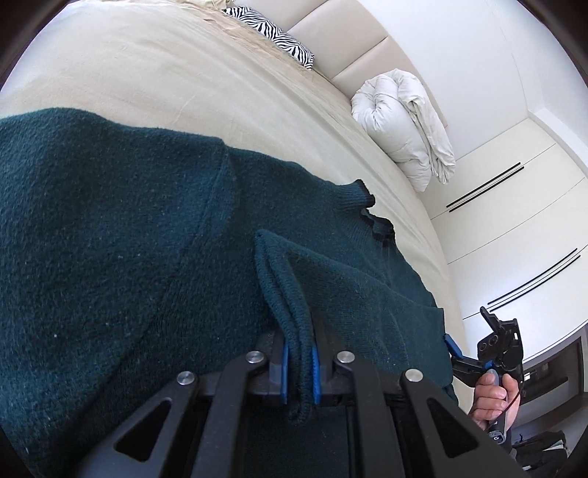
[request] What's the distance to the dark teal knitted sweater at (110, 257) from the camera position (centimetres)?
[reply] 6.2 centimeters
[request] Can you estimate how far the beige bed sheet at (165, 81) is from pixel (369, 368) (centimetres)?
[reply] 23.4 centimeters
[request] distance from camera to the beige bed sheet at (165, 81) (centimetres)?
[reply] 12.1 centimeters
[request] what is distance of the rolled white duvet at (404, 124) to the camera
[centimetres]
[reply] 87.1 centimeters
